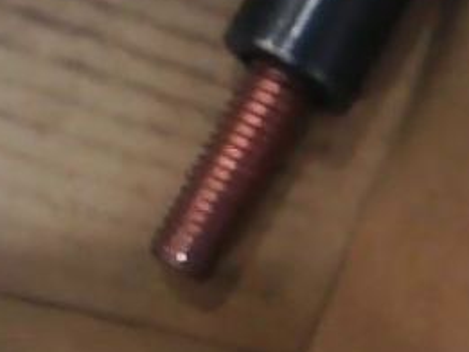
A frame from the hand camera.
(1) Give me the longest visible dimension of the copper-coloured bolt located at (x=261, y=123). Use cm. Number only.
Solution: 2.7
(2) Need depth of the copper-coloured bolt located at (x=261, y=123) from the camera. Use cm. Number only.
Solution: 10.7
